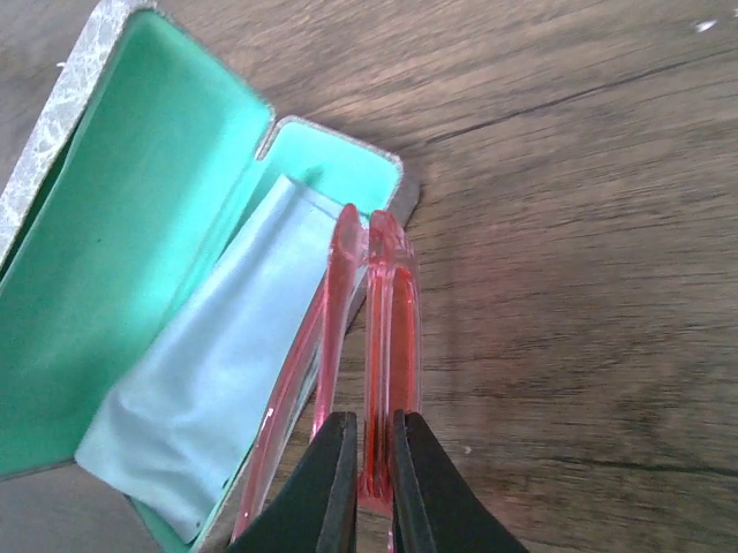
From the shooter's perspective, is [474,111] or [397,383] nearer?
[397,383]

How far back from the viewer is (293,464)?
15.8 cm

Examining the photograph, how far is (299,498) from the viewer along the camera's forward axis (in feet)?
0.199

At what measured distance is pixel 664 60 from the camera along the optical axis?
124 mm

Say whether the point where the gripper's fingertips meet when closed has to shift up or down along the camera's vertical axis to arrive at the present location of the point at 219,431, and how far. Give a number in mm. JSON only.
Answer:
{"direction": "down", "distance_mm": 24}

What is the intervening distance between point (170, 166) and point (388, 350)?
104 millimetres

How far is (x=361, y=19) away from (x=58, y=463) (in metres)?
0.215

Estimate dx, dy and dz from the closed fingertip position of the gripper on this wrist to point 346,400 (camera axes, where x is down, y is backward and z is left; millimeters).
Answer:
(8, -57, 8)

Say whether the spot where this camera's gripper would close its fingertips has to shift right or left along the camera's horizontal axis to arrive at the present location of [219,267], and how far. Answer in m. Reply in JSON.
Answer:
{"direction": "left", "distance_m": 0.057}

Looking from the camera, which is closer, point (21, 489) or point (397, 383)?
point (397, 383)

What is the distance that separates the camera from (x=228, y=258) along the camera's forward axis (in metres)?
0.169

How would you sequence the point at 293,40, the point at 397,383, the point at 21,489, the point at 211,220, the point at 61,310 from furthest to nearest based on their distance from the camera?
1. the point at 21,489
2. the point at 293,40
3. the point at 211,220
4. the point at 61,310
5. the point at 397,383

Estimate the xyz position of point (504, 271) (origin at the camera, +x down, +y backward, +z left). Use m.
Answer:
(-0.002, -0.135, -0.041)

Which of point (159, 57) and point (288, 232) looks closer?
point (159, 57)

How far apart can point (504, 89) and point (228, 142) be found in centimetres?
10.0

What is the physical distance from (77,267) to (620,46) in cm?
18.4

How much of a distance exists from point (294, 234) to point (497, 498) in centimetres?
11.3

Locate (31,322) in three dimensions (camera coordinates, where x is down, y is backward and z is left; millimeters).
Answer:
(15, -144, 109)

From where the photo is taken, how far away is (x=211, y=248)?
175 mm

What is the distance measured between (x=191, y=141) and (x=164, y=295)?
2.37 inches

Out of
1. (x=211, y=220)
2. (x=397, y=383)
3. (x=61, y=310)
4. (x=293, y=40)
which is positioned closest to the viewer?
(x=397, y=383)

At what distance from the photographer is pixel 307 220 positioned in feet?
0.568

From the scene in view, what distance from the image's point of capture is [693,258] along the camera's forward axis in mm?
111

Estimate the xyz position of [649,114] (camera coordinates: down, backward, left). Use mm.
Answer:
(-45, -123, -78)

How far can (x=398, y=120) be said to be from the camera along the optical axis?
168mm

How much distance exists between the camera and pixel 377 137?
17.1 cm

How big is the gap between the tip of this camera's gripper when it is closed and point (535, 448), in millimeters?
51
